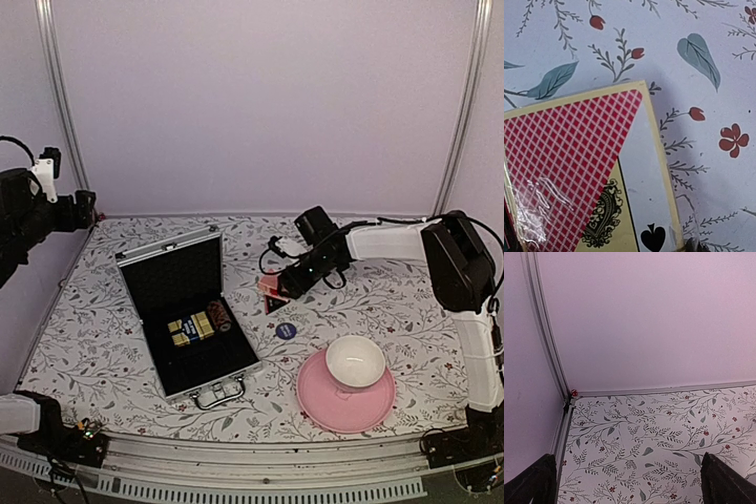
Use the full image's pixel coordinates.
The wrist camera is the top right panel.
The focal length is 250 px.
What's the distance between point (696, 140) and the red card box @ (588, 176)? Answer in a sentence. The Euclidean distance from point (696, 140) to the red card box @ (588, 176) measures 5.6 cm.
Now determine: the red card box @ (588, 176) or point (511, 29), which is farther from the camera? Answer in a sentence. Of the red card box @ (588, 176) and point (511, 29), the one farther from the camera is point (511, 29).
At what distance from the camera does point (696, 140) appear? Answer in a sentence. In camera coordinates, point (696, 140) has a depth of 11.5 cm.
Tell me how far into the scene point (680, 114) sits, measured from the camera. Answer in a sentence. The depth of point (680, 114) is 11.6 cm.
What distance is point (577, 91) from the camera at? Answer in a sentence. From the look of it, point (577, 91) is 11.4 cm from the camera.
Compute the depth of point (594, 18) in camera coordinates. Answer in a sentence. Point (594, 18) has a depth from the camera of 12.2 cm.
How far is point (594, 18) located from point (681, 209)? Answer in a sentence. In the real scene, point (594, 18) and point (681, 209) are separated by 10.6 cm, point to point.
